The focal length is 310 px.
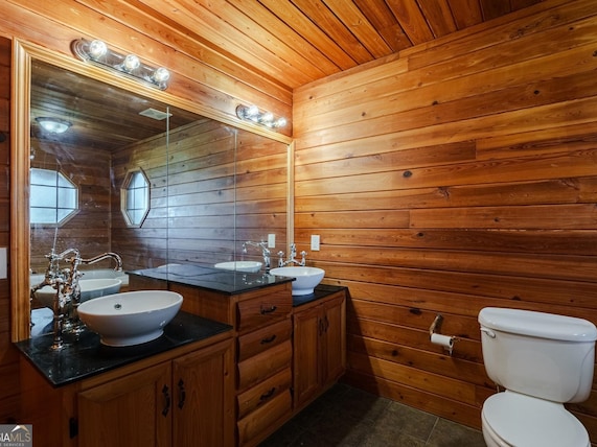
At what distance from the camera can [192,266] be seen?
209 centimetres

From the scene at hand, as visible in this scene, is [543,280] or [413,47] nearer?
[543,280]

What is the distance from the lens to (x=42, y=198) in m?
1.40

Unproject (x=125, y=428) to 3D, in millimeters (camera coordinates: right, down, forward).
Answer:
(-637, 758, 1165)

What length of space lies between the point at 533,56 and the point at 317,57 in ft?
4.29

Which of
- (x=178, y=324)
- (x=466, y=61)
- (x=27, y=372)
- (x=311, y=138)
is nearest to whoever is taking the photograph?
(x=27, y=372)

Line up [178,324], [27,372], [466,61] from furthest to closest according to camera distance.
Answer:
[466,61]
[178,324]
[27,372]

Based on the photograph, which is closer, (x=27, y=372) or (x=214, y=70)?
(x=27, y=372)

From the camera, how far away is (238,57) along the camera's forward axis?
222cm

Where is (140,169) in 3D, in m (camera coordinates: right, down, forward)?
(-0.92, -0.31, 1.83)

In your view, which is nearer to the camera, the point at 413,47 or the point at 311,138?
the point at 413,47

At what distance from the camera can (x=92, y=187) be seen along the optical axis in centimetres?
160

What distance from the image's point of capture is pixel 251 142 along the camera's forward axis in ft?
8.03

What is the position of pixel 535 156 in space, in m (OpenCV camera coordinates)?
(1.32, -0.37, 1.74)

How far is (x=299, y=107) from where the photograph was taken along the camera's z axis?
2734 millimetres

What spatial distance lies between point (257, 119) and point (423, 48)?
4.10 feet

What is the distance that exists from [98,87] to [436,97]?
196 centimetres

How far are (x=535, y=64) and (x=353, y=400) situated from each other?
2.40m

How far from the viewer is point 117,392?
1.14m

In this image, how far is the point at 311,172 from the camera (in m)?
2.65

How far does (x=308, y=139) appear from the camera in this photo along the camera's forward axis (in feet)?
8.76

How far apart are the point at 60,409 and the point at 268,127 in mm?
2109

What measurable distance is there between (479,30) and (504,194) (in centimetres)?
101
